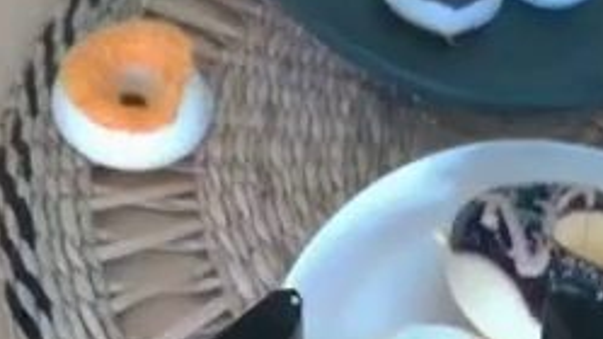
Prompt: The orange-sprinkled donut sits toward which compass direction, east or west, if this photo was taken with the camera level and looking south?
Response: east

Prompt: If the two vertical halves of the frame changed places, would the part of the black plate located at (555, 61) be found to the right of the centre line?
Response: no

Prompt: Which way, right or left, is the correct direction to pan the camera to centre the orange-sprinkled donut?
Response: left

